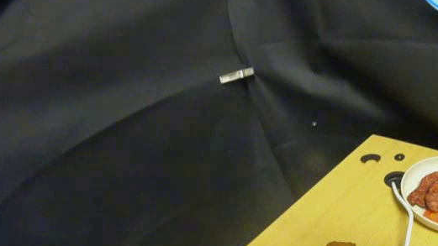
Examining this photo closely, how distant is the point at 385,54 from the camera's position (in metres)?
0.523

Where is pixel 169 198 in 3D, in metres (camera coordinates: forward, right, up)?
(0.718, -0.143, -0.217)

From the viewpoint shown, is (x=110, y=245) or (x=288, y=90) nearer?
(x=110, y=245)

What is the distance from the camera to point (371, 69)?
57.1 centimetres

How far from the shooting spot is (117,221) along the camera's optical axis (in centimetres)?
65.5

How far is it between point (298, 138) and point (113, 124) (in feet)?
1.789

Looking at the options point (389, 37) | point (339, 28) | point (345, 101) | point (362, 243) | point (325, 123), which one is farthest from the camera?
point (325, 123)

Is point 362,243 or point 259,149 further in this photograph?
point 259,149

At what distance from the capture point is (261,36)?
74.7 centimetres

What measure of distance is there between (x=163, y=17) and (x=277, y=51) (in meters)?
0.335

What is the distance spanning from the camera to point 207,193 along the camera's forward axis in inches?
30.35

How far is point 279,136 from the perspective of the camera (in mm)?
838

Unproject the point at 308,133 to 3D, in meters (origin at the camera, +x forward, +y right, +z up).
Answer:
(0.817, 0.272, -0.036)

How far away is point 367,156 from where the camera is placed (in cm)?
56.8

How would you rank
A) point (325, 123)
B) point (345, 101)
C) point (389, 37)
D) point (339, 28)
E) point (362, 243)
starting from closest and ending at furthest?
point (362, 243), point (389, 37), point (339, 28), point (345, 101), point (325, 123)

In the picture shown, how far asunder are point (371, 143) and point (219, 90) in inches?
17.21

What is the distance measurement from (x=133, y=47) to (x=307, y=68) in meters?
0.462

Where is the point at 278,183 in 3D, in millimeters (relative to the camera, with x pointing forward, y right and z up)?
(883, 197, -231)

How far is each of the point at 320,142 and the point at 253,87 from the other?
0.281 meters

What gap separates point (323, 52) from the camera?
664 mm

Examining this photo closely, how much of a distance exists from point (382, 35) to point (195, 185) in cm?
63.2

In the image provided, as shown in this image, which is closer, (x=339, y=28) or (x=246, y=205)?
(x=339, y=28)

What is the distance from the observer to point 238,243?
2.713ft
